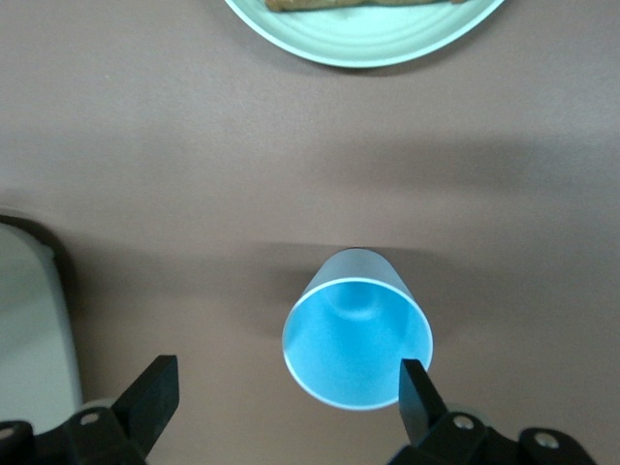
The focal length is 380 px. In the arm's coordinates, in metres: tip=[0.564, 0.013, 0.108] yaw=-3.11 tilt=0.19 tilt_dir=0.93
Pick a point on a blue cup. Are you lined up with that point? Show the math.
Blue cup: pixel (356, 322)
Where the gripper would land: (308, 314)
Offset right in the image ≈ 0.028 m
Offset up in the image ≈ -0.028 m
Image right, in the arm's axes = (cos(yaw), sin(yaw)) = (cos(-3.11), sin(-3.11)) = (-1.000, -0.032)
Image up, in the arm's axes = (-sin(yaw), cos(yaw)) = (0.032, -1.000)
Move = offset right · image right + offset up · image up = 0.028 · (-1.000, -0.032) + (-0.028) · (0.032, -1.000) = (-0.029, 0.027) m
Target = tip + move = (0.564, 0.013) + (-0.029, 0.027) = (0.535, 0.040) m
Length of the move = √((-0.029)² + 0.027²) = 0.040 m
Lined up (within 0.02 m)? 0.040 ≥ 0.02, so no
